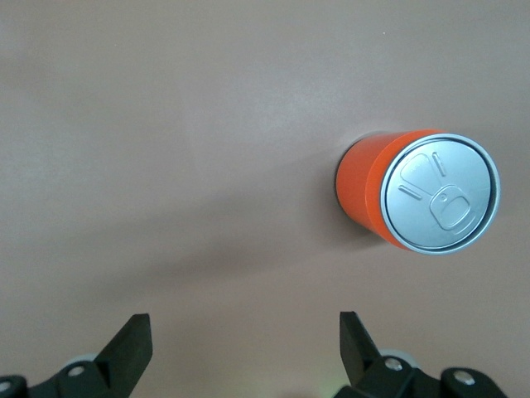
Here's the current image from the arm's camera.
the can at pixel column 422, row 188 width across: 0.167 m
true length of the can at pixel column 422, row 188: 0.249 m
